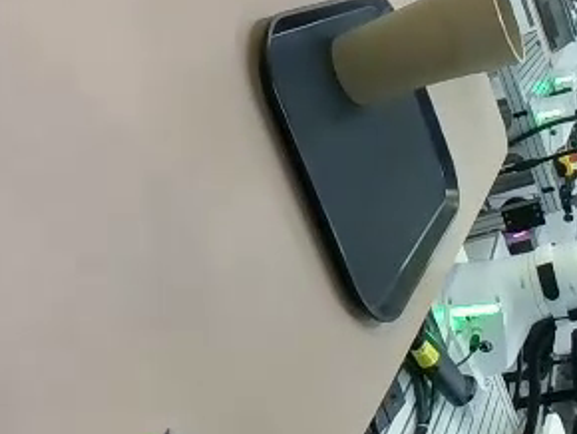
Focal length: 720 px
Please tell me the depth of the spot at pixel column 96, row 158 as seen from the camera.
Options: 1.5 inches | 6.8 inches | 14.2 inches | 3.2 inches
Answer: 14.2 inches
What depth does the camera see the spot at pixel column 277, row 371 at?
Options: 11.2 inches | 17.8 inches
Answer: 17.8 inches
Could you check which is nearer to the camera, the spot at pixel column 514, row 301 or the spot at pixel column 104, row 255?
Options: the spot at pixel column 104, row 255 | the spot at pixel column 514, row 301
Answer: the spot at pixel column 104, row 255
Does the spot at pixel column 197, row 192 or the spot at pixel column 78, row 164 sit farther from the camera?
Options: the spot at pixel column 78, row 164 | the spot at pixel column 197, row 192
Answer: the spot at pixel column 197, row 192
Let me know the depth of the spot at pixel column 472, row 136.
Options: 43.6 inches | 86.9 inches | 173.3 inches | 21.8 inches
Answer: 43.6 inches
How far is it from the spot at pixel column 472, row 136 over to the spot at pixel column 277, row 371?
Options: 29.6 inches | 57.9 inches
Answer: 29.6 inches
